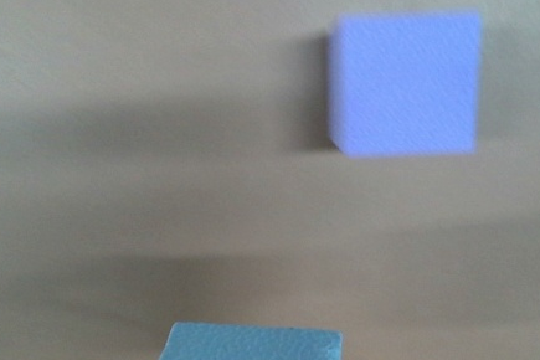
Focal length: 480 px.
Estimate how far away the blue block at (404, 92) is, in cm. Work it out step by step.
True span ≈ 5.9 cm
Edge pixels: (404, 15), (404, 154)
Span in pixels = 154 - 15 = 139 px
Depth = focal length * true span / span in pixels = 480 * 5.9 / 139 = 20.4 cm
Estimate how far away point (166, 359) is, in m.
0.148
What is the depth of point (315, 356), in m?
0.154
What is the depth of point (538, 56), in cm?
26.0
